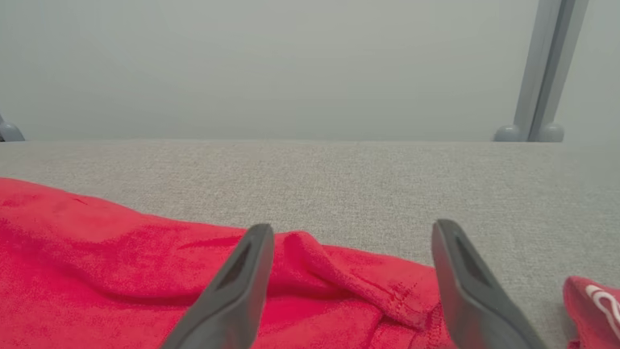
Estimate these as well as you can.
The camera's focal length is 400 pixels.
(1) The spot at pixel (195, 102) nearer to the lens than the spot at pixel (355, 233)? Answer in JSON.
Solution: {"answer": false}
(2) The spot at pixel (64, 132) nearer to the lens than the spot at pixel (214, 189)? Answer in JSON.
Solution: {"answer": false}
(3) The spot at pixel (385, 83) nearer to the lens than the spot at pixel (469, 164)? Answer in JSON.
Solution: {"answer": false}
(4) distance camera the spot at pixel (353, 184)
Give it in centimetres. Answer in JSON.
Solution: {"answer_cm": 32.0}
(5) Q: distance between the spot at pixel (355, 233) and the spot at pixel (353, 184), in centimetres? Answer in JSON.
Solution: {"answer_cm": 6.3}
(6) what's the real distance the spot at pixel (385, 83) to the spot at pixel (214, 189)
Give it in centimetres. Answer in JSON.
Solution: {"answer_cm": 40.0}
